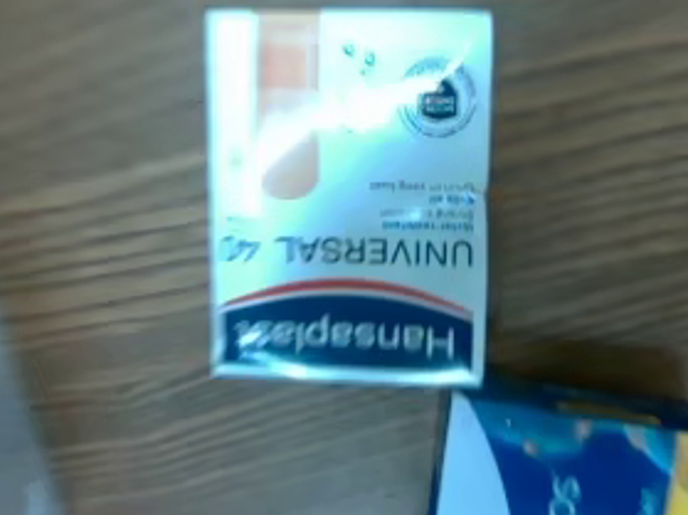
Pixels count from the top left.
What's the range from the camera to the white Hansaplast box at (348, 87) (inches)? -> Depth: 8.8 inches.
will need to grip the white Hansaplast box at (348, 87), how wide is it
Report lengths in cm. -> roughly 7.8 centimetres
